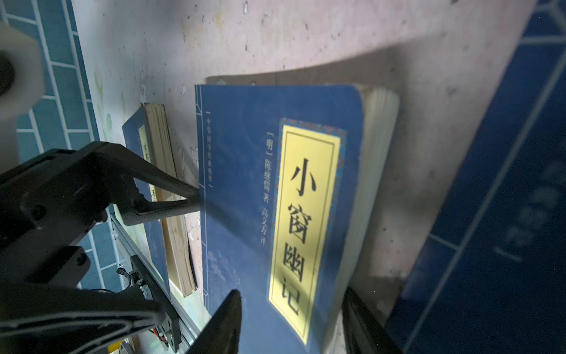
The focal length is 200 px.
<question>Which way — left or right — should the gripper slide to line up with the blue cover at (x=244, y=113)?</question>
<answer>left</answer>
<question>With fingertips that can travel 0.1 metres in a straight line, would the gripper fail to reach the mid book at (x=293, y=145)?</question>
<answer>No</answer>
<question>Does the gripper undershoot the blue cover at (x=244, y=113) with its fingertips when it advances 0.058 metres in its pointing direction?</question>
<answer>No</answer>
